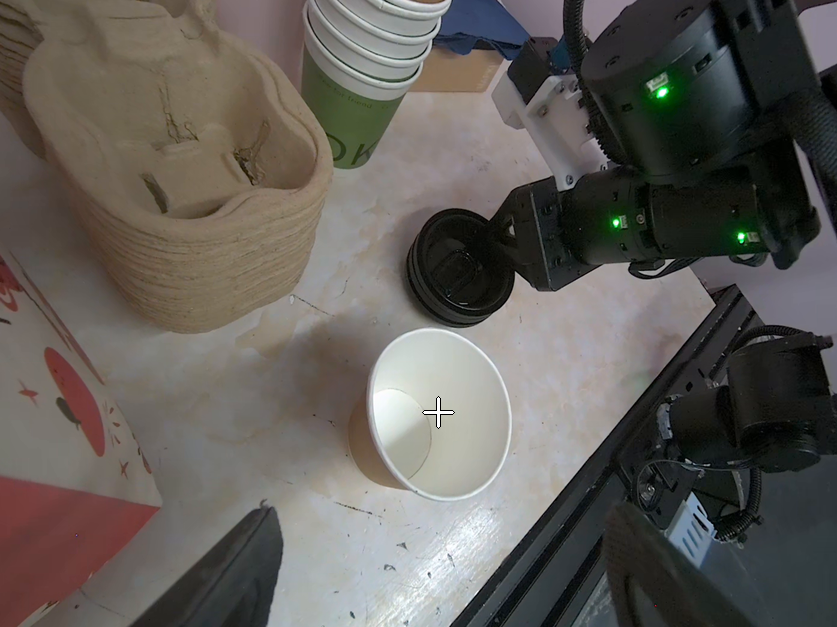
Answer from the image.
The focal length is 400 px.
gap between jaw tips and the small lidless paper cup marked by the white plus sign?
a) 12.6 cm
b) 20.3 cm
b
